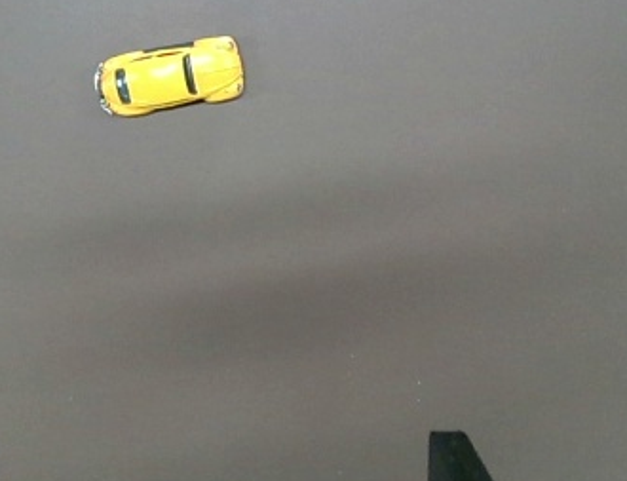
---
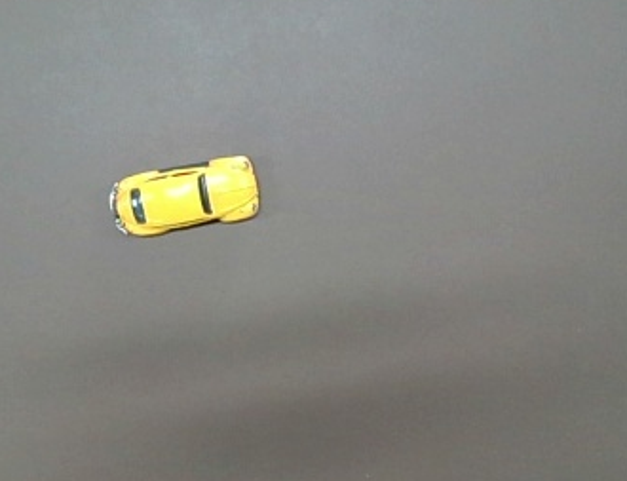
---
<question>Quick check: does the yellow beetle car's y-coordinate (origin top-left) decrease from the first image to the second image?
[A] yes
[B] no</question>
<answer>B</answer>
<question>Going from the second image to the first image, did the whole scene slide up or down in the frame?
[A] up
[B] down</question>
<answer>A</answer>
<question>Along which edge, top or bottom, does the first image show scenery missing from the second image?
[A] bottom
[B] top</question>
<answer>A</answer>
